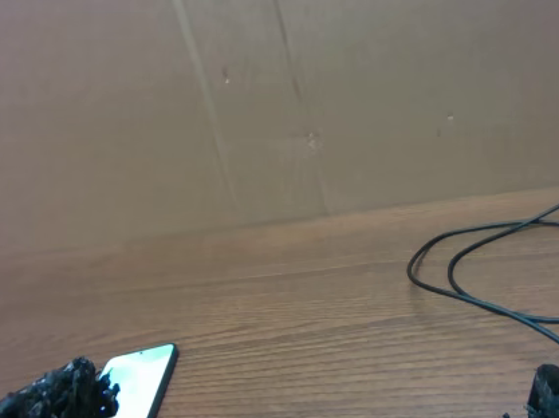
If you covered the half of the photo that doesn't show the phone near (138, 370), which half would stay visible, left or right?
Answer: left
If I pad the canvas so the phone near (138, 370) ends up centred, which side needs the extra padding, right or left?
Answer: left
